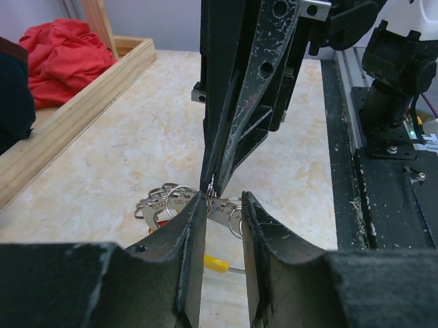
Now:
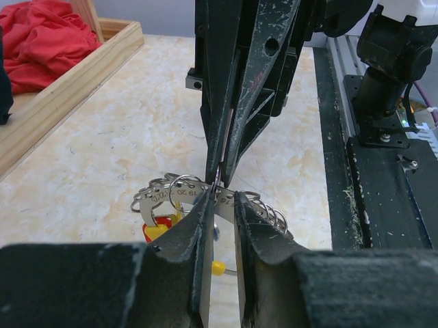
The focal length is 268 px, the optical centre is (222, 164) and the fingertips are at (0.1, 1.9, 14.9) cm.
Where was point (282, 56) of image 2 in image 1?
[279, 77]
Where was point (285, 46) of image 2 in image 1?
[281, 67]
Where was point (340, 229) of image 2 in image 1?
[346, 241]
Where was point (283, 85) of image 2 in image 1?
[281, 103]
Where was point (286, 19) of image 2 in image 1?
[280, 45]
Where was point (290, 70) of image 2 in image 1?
[287, 90]
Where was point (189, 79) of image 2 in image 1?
[194, 93]
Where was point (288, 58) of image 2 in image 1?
[285, 78]
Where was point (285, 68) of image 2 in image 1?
[282, 88]
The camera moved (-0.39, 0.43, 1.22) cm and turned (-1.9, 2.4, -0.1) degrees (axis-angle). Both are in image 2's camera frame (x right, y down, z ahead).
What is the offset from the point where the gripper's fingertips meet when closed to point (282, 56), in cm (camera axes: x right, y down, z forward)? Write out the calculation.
In image 1: (279, 77)
Lens distortion: small, but the shift is too small to rely on once the turn is undone
Depth ~ 16.3 cm
Right of the camera = (x - centre x) * depth / focal length = (282 - 222) * 16.3 / 268 = 3.6 cm
Down from the camera = (y - centre y) * depth / focal length = (56 - 164) * 16.3 / 268 = -6.6 cm
Offset = (right, down, depth) - fingertips = (3.6, -6.6, 16.3) - (0.1, 1.9, 14.9) = (3.5, -8.5, 1.4) cm
Between the fingers? no
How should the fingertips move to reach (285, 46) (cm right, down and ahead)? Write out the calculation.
In image 1: (281, 67)
Lens distortion: too large to triangulate
Depth ~ 15.9 cm
Right of the camera = (x - centre x) * depth / focal length = (285 - 222) * 15.9 / 268 = 3.7 cm
Down from the camera = (y - centre y) * depth / focal length = (46 - 164) * 15.9 / 268 = -7.0 cm
Offset = (right, down, depth) - fingertips = (3.7, -7.0, 15.9) - (0.1, 1.9, 14.9) = (3.6, -8.9, 1.0) cm
Between the fingers? no
